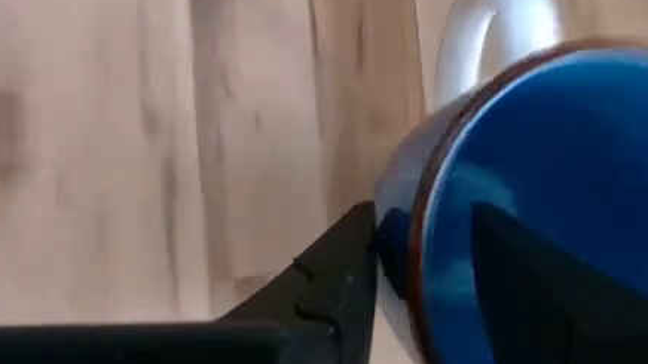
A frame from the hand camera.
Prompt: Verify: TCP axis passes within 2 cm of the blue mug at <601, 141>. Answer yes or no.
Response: no

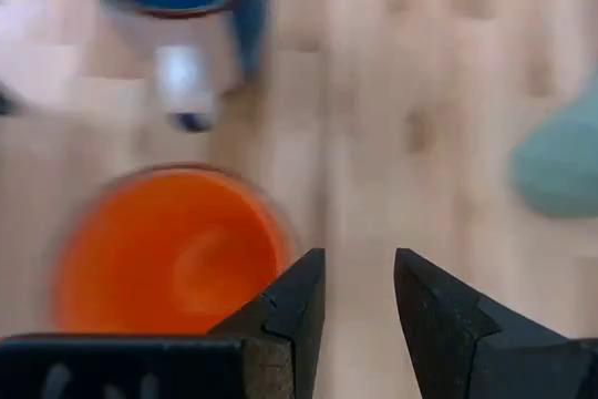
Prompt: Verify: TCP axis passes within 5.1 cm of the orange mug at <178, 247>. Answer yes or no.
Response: no

